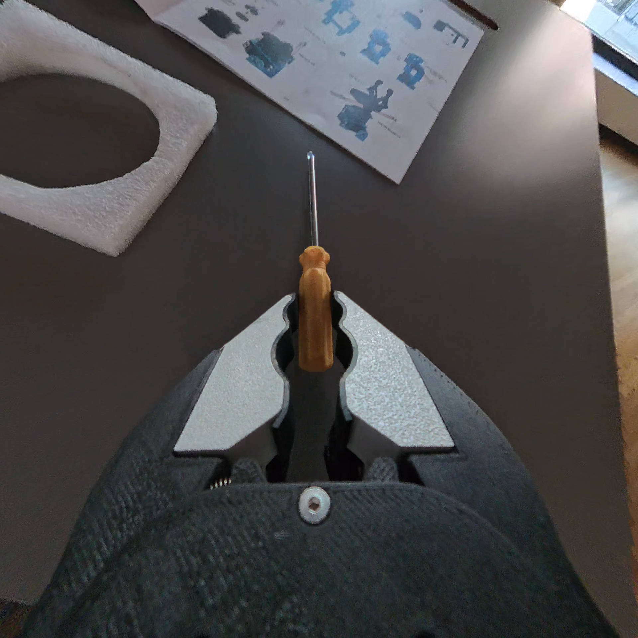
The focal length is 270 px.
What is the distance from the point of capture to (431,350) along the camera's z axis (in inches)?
6.71

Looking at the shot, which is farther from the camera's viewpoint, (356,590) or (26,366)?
(26,366)

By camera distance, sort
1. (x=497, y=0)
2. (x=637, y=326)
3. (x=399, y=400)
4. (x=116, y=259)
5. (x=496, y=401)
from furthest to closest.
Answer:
1. (x=637, y=326)
2. (x=497, y=0)
3. (x=496, y=401)
4. (x=116, y=259)
5. (x=399, y=400)

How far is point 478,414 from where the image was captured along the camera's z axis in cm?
7.1

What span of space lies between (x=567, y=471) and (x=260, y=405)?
0.692 feet

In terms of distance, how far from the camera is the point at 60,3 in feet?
0.569

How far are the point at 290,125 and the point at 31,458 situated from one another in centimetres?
23.5

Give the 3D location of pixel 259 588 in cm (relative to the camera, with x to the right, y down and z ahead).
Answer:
(-0.9, 4.1, 4.1)

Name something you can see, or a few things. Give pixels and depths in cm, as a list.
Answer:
- printed instruction sheet [345,68]: 22.9 cm
- amber handle [314,324]: 13.4 cm
- cutout [103,193]: 13.4 cm

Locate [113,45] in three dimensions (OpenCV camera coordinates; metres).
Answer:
(-0.134, -0.179, 0.175)

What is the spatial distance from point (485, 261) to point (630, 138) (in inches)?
157.30

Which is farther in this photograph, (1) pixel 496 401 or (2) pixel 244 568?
(1) pixel 496 401

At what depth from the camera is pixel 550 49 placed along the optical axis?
13.71 inches

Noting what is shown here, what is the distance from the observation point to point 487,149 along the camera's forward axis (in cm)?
24.9

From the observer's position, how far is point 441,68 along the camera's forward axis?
0.268 metres

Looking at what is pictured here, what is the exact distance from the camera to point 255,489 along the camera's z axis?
53 millimetres

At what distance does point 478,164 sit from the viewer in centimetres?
23.9

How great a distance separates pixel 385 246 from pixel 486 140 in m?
0.176
